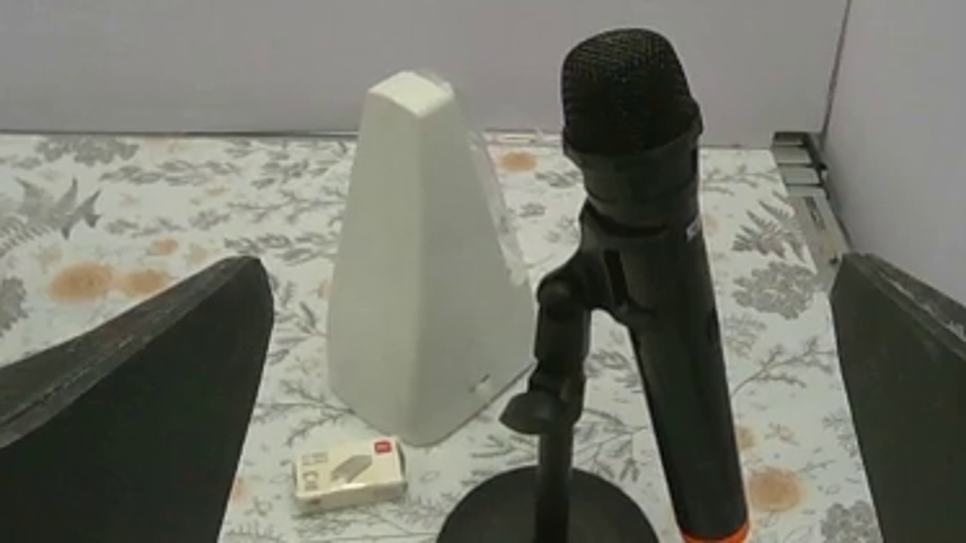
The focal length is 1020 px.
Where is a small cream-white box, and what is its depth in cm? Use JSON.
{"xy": [360, 471], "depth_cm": 53.2}
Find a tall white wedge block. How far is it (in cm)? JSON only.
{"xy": [430, 301], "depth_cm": 54.1}
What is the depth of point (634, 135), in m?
0.338
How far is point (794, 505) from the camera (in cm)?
54.8
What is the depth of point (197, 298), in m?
0.120
